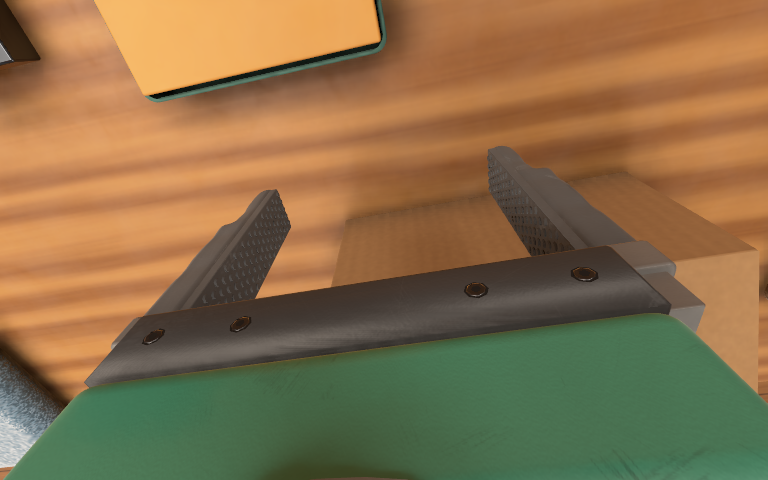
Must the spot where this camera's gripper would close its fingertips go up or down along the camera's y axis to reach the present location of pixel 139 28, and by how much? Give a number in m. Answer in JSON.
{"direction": "up", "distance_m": 0.109}

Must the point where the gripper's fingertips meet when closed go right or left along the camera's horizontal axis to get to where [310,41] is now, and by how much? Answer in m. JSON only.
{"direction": "left", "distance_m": 0.047}

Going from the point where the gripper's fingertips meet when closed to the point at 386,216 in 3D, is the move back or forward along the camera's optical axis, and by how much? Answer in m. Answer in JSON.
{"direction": "forward", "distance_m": 0.140}

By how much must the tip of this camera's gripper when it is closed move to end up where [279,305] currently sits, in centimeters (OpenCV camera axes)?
(-2.3, 4.1, -10.7)

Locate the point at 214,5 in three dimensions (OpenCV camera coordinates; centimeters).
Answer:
(-10.6, -14.6, 21.4)

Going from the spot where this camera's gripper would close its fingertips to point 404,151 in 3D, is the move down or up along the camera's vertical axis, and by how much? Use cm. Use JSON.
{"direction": "up", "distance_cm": 5.1}

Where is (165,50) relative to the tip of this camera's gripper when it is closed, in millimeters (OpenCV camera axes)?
(-144, -99, 43)

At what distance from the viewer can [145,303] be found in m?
0.395

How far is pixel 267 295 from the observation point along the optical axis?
1.267ft

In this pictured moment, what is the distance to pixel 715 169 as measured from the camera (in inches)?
12.00

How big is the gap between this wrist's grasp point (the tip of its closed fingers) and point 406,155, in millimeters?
129

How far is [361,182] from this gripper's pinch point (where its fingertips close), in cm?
13.6

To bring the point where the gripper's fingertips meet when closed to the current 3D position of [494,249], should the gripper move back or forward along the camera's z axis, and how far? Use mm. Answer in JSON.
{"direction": "forward", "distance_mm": 61}

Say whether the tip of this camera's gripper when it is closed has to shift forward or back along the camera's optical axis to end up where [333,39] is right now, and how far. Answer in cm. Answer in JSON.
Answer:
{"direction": "forward", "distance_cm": 3.8}

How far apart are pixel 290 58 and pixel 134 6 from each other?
9.8 centimetres

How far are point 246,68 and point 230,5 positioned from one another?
0.035 m

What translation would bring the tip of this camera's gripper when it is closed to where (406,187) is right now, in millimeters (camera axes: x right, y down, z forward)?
(21, -22, 133)

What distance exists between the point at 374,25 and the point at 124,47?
0.166 metres

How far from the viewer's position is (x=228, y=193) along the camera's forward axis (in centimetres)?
32.2

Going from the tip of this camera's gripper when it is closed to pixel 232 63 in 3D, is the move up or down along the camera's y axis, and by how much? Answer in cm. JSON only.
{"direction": "up", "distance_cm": 9.2}
